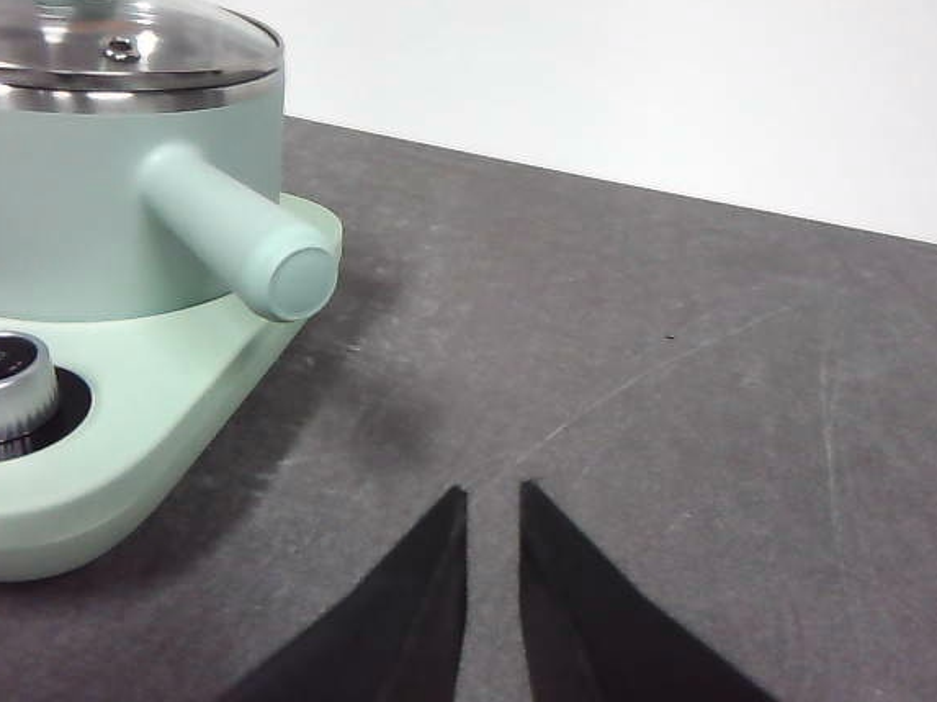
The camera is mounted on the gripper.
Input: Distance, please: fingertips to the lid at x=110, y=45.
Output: 22.4 cm.
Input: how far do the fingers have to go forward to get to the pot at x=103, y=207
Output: 15.4 cm.
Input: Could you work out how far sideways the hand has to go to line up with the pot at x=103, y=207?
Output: 13.6 cm left.
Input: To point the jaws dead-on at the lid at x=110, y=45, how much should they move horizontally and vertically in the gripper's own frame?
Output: 13.0 cm left and 7.2 cm up.
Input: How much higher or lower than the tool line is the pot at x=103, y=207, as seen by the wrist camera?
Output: 1.9 cm up.
